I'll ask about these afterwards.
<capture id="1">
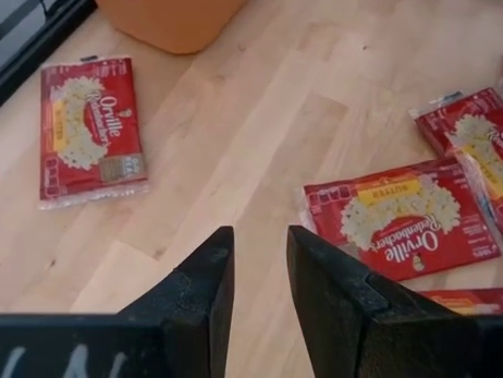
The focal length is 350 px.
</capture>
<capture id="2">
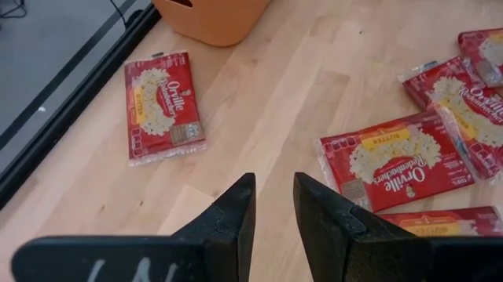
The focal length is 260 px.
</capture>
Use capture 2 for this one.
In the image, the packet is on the right.
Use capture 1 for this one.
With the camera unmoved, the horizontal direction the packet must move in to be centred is left.
